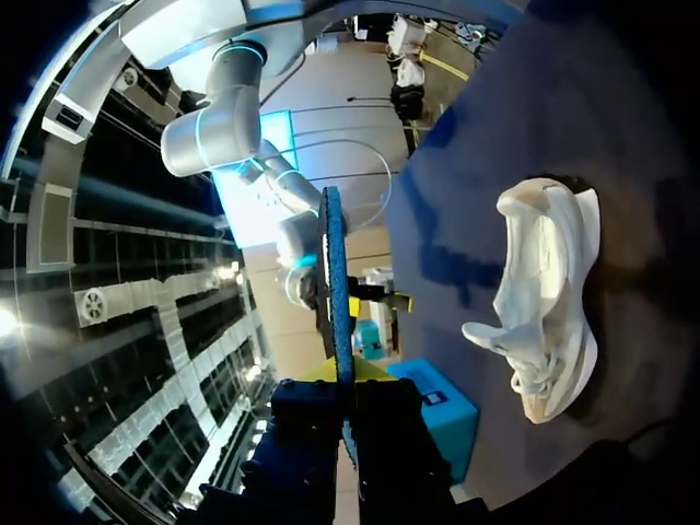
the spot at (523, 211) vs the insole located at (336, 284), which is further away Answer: the spot at (523, 211)
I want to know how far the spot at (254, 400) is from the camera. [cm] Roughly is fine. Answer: about 521 cm
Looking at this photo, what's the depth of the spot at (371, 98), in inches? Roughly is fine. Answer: about 78 in
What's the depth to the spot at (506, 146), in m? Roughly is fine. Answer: about 0.25 m
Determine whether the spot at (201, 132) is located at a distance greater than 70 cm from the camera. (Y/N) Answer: N
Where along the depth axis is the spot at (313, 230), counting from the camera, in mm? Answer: about 501 mm
